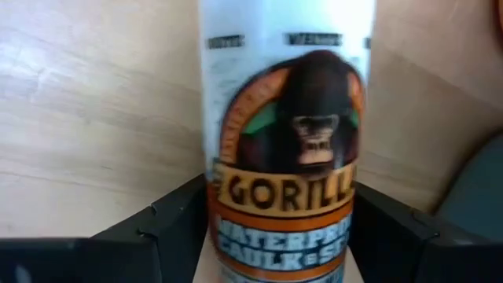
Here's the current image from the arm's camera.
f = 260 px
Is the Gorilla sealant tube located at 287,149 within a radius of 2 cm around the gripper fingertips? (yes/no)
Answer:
No
